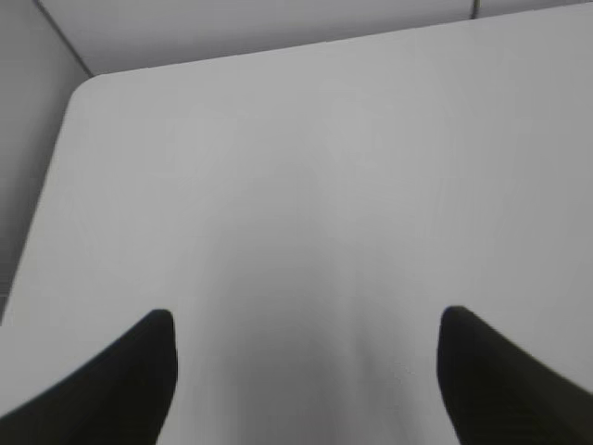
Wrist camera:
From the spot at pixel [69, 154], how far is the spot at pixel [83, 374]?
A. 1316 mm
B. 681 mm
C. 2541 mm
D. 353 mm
D
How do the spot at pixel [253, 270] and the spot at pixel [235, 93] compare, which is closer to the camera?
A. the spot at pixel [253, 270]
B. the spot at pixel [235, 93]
A
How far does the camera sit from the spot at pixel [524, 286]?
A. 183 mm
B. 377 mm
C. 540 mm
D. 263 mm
D
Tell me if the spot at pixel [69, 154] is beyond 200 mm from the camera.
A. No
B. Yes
B
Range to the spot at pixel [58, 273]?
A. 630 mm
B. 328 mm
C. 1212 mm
B
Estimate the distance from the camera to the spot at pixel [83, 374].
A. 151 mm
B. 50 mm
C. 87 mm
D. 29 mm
C
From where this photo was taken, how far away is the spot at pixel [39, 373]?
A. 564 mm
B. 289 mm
B
